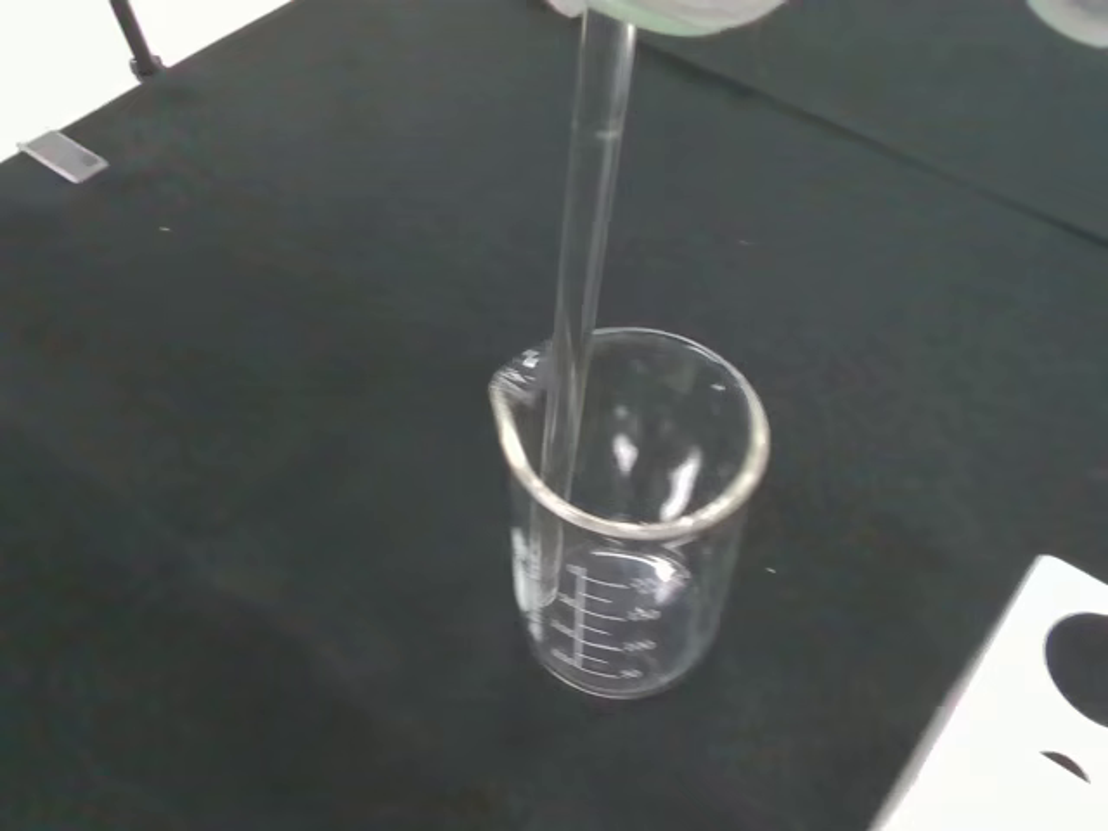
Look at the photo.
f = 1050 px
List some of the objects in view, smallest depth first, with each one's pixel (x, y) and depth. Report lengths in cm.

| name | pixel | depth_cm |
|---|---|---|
| glass beaker | [622, 584] | 27.4 |
| clear plastic piece | [56, 151] | 50.4 |

